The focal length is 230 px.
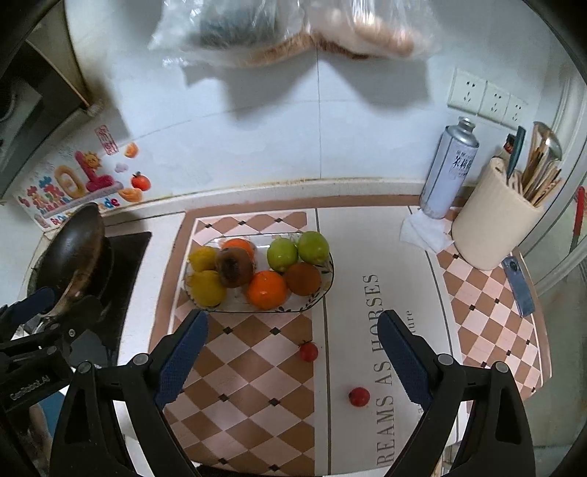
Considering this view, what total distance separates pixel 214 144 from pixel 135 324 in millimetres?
413

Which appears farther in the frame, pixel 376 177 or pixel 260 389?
pixel 376 177

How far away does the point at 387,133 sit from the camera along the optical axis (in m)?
0.385

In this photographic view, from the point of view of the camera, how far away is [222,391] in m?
0.305

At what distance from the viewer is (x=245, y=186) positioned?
507 mm

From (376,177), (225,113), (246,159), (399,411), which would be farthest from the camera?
(376,177)

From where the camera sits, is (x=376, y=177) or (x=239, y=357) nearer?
(x=239, y=357)

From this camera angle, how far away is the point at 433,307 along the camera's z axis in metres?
0.350

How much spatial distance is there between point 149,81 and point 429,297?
0.660m

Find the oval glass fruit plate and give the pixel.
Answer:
[323, 283]

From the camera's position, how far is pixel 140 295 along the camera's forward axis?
41.6 centimetres

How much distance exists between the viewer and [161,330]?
0.369m

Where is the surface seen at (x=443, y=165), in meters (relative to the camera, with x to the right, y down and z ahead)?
(0.307, -0.169, 0.361)

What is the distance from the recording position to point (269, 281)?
0.351 metres

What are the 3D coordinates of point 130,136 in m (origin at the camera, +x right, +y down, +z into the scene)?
(-0.351, -0.246, 0.353)

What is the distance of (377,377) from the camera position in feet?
0.982

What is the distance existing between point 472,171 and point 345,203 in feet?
1.222

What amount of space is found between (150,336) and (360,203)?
1.779ft
